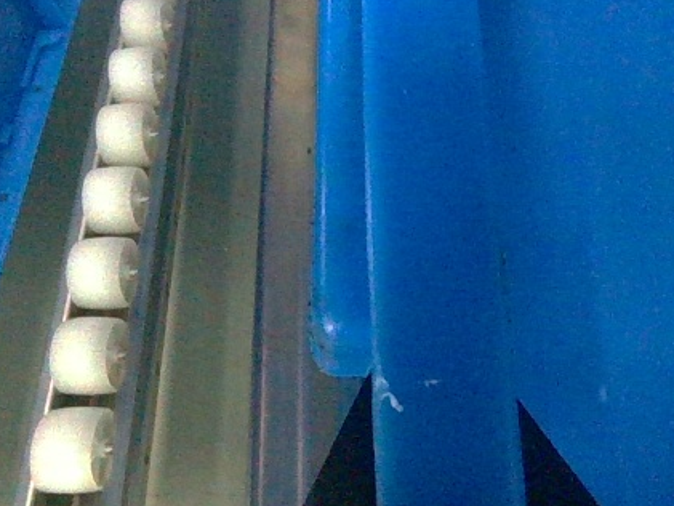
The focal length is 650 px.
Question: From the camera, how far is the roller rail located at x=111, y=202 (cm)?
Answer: The z-distance from the camera to the roller rail located at x=111, y=202 is 29.0 cm.

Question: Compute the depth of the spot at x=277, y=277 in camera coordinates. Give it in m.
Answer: Measured from the camera, the spot at x=277, y=277 is 0.264 m away.

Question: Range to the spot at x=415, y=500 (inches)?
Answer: The camera sees the spot at x=415, y=500 at a depth of 2.5 in.

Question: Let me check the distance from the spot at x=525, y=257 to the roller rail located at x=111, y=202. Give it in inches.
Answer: Measured in 3D, the distance from the spot at x=525, y=257 to the roller rail located at x=111, y=202 is 7.0 in.

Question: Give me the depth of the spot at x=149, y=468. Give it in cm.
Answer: The depth of the spot at x=149, y=468 is 28.0 cm.

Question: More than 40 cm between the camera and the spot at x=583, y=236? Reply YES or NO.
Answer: NO

